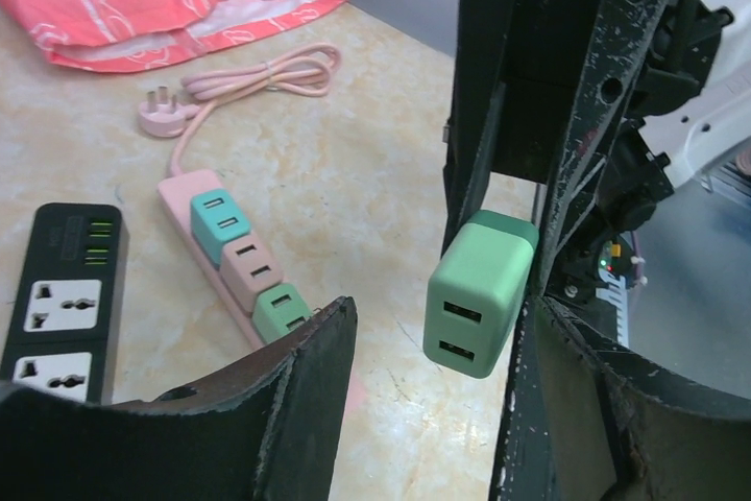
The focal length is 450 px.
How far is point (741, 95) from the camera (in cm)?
37.6
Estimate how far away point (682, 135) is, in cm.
39.8
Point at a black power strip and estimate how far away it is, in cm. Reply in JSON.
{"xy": [61, 349], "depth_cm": 26.5}
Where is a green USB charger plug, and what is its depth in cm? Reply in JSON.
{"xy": [481, 273], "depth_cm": 13.7}
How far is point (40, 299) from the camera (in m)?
0.274
